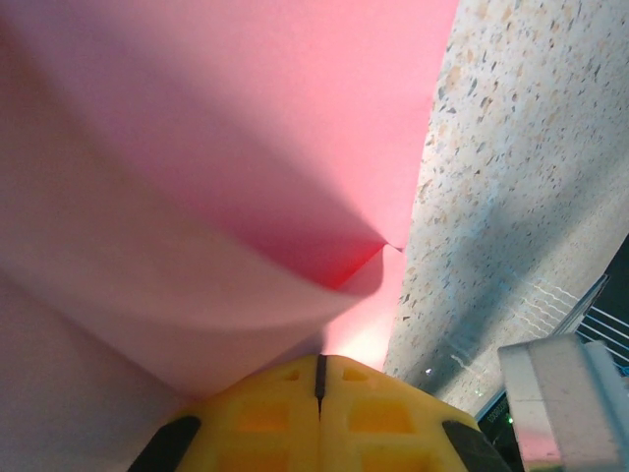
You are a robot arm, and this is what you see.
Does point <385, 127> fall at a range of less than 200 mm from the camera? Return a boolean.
True

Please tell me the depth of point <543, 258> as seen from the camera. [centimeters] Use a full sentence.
Point <543, 258> has a depth from the camera of 21 cm.

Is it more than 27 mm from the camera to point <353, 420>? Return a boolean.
True

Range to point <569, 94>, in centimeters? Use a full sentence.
The depth of point <569, 94> is 12 cm.

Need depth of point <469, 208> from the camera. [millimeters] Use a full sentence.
The distance between the lens and point <469, 208> is 112 mm.

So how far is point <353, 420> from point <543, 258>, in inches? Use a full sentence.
The 3D distance between point <353, 420> and point <543, 258> comes to 8 in.

